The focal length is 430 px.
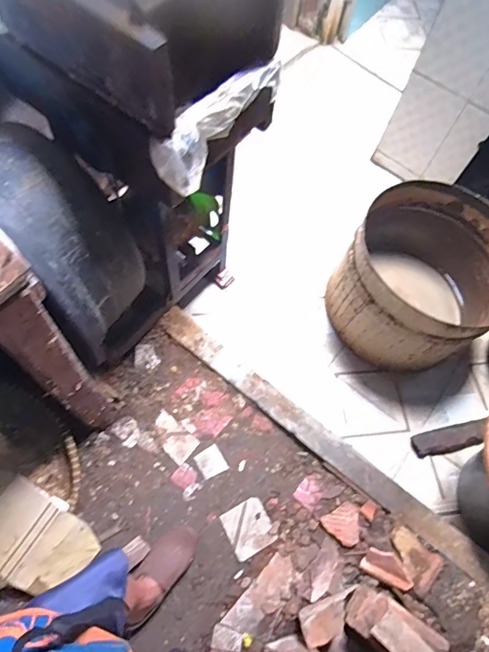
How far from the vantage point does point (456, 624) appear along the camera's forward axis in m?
1.173

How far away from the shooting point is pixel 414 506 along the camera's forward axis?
1.300m

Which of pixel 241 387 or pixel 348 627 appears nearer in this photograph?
pixel 348 627

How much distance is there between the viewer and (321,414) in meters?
1.594

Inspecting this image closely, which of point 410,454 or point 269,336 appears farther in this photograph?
point 269,336

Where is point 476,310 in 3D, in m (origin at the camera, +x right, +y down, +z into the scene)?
(0.900, -0.060, 1.656)

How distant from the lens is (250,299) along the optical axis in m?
1.773

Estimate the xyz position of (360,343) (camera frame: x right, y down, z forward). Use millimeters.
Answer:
(437, 66, 1610)

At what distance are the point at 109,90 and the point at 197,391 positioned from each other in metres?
0.925

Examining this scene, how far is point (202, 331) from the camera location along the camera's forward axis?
4.945 feet

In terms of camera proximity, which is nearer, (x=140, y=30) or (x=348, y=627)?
(x=140, y=30)

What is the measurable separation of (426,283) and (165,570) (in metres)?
1.408

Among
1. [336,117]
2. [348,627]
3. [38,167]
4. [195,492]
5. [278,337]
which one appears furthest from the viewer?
[336,117]

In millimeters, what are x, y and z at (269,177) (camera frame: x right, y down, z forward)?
(120, -718, 2068)

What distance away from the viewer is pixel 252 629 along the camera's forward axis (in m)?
1.157

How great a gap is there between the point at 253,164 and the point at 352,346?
104.3 centimetres

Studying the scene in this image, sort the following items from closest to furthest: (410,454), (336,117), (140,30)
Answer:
(140,30) < (410,454) < (336,117)

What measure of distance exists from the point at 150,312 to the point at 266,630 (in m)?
0.985

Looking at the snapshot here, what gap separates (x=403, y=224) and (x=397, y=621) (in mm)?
1262

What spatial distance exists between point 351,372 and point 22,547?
48.26 inches

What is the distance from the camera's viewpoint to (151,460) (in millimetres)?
1344

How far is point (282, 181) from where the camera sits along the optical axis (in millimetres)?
2076

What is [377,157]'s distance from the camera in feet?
7.108
